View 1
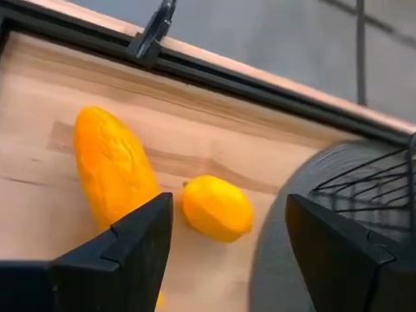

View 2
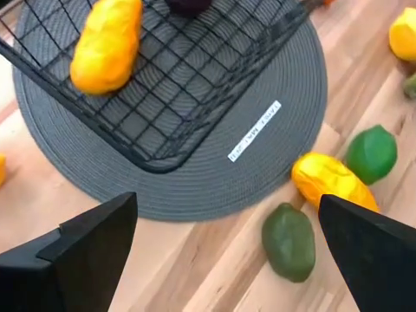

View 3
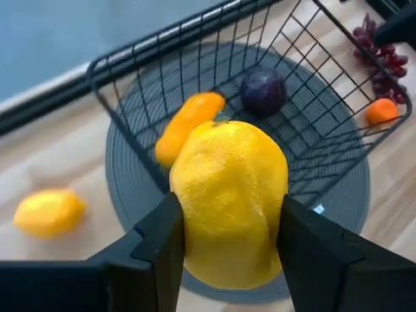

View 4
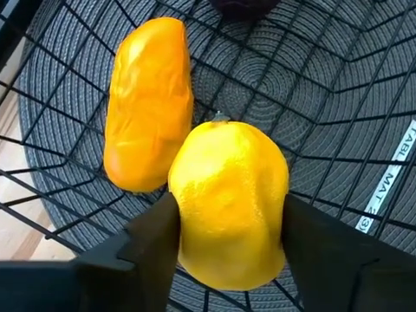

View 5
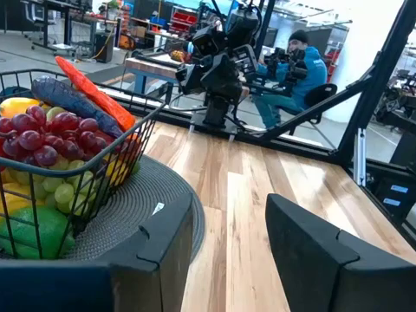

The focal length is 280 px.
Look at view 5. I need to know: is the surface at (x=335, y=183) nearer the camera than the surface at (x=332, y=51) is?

yes

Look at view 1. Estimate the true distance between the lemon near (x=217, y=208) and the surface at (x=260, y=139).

approx. 112 mm

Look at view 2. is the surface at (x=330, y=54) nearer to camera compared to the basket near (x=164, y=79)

no

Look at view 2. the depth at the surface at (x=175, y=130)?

approx. 315 mm

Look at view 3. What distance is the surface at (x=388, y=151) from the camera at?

approx. 434 mm

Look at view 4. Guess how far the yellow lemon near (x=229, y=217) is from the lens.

approx. 93 mm

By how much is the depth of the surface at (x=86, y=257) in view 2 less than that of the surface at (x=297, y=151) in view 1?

251 mm

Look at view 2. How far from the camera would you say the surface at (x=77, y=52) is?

approx. 270 mm

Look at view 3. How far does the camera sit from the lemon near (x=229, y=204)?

approx. 90 mm

